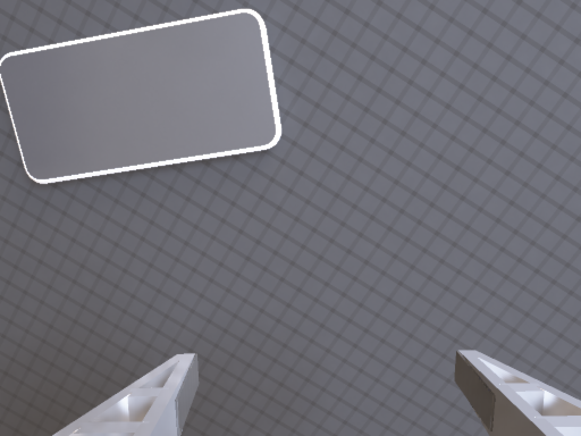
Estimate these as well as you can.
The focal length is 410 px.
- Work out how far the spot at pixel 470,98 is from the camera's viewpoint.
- 0.208 m
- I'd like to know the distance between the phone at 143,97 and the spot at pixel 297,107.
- 0.080 m
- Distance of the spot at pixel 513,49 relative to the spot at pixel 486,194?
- 0.073 m
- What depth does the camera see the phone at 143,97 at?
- 0.211 m
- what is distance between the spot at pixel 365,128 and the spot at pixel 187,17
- 0.108 m
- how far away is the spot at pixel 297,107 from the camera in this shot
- 0.215 m
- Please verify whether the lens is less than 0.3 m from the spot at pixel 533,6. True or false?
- true
